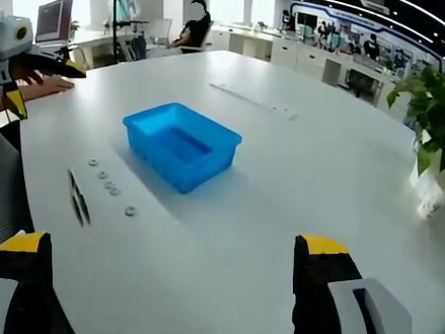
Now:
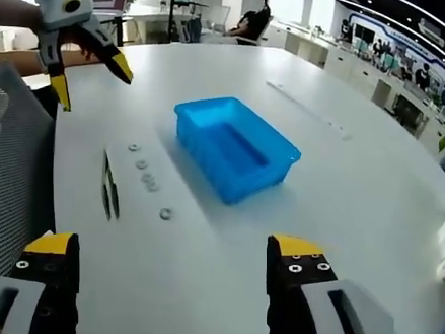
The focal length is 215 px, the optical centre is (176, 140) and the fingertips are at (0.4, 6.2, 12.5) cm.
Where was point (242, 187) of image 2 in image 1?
[193, 176]
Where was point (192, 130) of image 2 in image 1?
[142, 138]
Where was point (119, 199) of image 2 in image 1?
[88, 207]
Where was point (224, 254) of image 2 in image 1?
[187, 236]
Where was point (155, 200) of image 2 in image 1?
[119, 202]
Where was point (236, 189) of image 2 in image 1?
[188, 179]
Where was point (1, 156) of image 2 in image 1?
out of view
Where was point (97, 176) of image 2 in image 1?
[66, 191]
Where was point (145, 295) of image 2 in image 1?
[123, 283]
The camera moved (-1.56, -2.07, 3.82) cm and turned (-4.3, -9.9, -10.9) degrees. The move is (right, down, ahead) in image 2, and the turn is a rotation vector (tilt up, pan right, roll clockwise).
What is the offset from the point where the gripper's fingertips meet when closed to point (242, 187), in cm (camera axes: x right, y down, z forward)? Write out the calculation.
Match in image 1: (193, 176)
Lens distortion: too large to triangulate
Estimated depth: about 22.4 cm
Right of the camera: about 7.3 cm
Down from the camera: about 5.1 cm
Offset = (right, down, depth) - fingertips = (7.3, 5.1, 22.4) - (0.4, 6.2, 12.5) = (6.9, -1.1, 9.9) cm
Would the fingertips close on that exact spot? no
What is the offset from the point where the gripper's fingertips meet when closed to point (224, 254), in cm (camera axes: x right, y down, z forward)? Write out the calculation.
Match in image 1: (187, 236)
Lens distortion: too large to triangulate
Estimated depth: about 19.8 cm
Right of the camera: about 5.1 cm
Down from the camera: about 11.9 cm
Offset = (right, down, depth) - fingertips = (5.1, 11.9, 19.8) - (0.4, 6.2, 12.5) = (4.7, 5.7, 7.3) cm
Would the fingertips close on that exact spot? no
